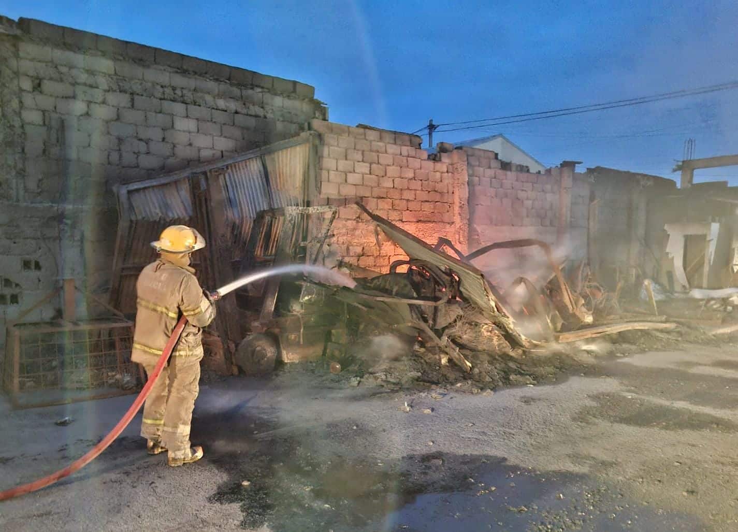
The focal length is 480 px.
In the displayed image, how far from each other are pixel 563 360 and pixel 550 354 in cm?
19

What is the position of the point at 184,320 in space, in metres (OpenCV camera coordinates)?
(-1.40, 0.41, 3.65)

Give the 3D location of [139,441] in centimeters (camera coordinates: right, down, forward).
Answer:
(-194, 148, 404)

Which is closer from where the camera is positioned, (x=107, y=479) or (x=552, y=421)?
(x=107, y=479)

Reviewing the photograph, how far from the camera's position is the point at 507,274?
31.6 feet

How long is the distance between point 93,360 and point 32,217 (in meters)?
2.06

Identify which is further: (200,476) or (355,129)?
(355,129)

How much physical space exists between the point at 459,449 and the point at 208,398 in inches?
109

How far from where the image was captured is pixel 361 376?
598 cm

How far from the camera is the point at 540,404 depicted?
16.8 feet

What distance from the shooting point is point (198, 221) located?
264 inches

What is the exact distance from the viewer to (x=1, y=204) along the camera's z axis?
19.7ft

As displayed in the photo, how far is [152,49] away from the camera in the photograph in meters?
7.08

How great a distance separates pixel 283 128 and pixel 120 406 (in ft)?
17.5

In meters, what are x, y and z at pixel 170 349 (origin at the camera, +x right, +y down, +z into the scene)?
(-1.44, 0.61, 3.48)

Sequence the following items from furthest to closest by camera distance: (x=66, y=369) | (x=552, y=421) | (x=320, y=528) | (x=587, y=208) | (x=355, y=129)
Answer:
(x=587, y=208) > (x=355, y=129) > (x=66, y=369) > (x=552, y=421) > (x=320, y=528)

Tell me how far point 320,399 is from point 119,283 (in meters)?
3.23

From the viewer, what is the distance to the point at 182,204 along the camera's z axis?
684cm

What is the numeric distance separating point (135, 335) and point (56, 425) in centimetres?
152

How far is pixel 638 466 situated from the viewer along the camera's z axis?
3.70m

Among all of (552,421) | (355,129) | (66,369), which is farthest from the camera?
(355,129)

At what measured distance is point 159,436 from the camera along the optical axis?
12.4 feet

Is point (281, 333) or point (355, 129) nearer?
point (281, 333)
